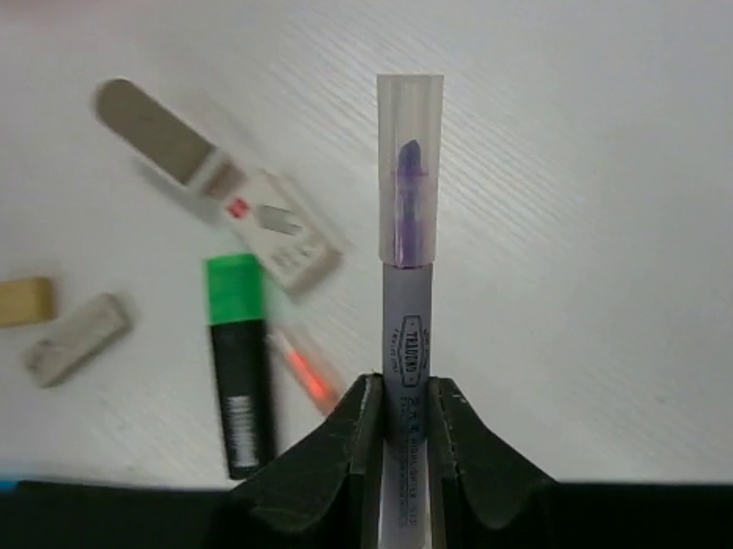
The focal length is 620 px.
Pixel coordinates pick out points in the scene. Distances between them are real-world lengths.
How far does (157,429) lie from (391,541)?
0.194 m

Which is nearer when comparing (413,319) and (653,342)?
(413,319)

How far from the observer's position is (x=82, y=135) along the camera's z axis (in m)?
0.337

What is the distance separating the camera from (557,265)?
28.0cm

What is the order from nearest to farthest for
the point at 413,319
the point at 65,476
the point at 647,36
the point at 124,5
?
the point at 413,319
the point at 647,36
the point at 65,476
the point at 124,5

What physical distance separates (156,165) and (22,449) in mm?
161

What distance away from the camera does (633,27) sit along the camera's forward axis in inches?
11.45

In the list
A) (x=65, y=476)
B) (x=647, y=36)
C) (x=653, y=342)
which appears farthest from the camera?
(x=65, y=476)

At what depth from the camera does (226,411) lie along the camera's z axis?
28.6 centimetres

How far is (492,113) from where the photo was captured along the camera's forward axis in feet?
0.976

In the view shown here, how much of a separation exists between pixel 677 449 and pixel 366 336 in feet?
0.484

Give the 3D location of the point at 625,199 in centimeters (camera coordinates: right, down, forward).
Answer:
(11.9, -3.4, 27.9)

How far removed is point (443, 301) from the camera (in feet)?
0.944

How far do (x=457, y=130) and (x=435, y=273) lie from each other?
0.070 m

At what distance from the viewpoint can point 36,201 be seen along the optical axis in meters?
0.336

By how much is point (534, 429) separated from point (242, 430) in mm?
132

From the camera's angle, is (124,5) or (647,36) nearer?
(647,36)

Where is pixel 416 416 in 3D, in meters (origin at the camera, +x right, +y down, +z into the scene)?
(0.011, 0.031, 0.135)

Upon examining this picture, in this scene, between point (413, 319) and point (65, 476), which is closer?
point (413, 319)

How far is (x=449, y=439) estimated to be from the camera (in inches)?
3.85

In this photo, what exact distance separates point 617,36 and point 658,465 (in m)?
0.200

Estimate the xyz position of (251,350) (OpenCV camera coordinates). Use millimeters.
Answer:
(-52, 35, 287)

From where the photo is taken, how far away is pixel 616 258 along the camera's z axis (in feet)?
0.906
